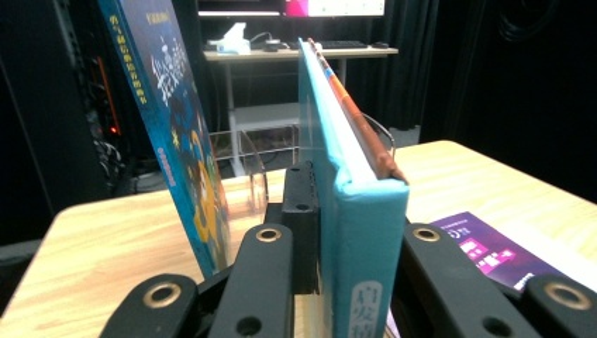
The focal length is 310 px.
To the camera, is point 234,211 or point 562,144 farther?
point 562,144

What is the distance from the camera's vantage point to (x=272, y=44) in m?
1.676

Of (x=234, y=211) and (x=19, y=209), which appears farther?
(x=19, y=209)

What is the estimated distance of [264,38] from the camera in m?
1.824

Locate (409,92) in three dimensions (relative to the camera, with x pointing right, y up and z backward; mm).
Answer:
(918, 654, -2557)

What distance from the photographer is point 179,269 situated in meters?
0.369

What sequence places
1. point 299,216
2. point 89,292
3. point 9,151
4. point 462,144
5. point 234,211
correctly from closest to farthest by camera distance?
point 299,216
point 89,292
point 234,211
point 9,151
point 462,144

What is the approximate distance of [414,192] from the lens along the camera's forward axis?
52.9 centimetres

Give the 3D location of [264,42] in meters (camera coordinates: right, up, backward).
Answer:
(-0.204, 0.729, -1.747)

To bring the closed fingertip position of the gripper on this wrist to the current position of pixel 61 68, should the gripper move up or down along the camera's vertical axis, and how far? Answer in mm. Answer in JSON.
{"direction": "up", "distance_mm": 396}

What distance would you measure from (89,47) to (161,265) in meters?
1.708

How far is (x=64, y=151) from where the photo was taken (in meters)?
1.269

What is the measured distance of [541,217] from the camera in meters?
0.463

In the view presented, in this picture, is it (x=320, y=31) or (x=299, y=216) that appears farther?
(x=320, y=31)

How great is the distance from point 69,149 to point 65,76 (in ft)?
0.989

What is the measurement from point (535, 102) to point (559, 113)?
100 millimetres

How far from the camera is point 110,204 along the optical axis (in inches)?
19.41

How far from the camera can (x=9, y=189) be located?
1084 millimetres

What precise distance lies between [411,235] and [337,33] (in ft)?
7.331

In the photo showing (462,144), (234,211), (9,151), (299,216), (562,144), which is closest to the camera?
(299,216)

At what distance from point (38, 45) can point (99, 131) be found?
0.602 m

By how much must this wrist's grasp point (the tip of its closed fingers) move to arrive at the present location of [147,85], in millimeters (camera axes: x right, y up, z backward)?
(-99, 57, -65)

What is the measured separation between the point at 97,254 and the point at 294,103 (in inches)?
70.21

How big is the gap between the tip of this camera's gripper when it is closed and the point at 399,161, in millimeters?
563

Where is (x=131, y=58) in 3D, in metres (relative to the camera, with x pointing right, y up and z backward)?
(-0.093, 0.062, -0.168)

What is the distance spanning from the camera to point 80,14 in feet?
5.009

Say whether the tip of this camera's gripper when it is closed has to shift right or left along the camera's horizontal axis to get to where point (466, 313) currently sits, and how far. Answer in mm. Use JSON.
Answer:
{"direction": "right", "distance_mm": 18}
